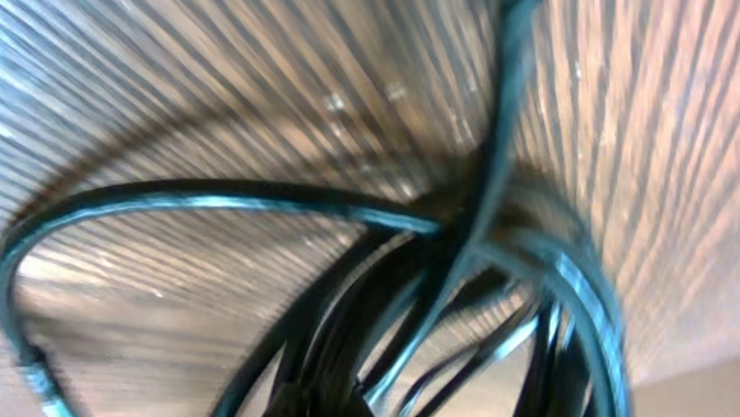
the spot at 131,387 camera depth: 17.6 centimetres
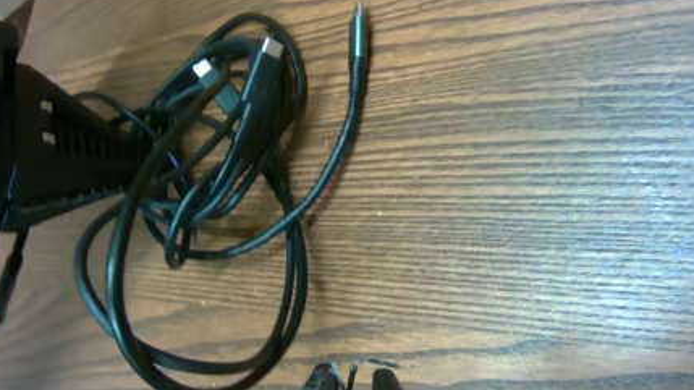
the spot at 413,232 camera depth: 21.6 centimetres
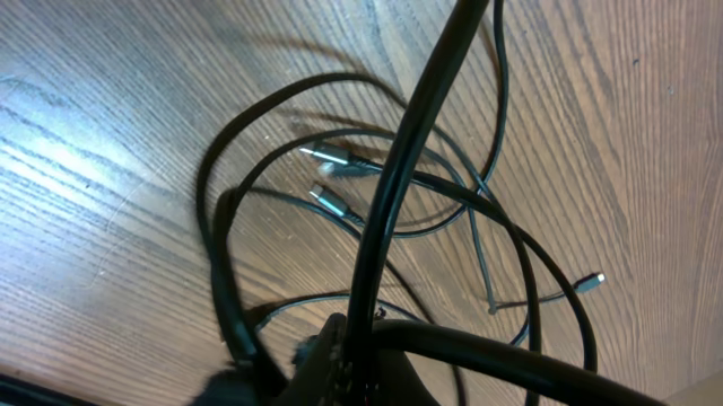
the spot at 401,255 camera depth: 30.5 centimetres
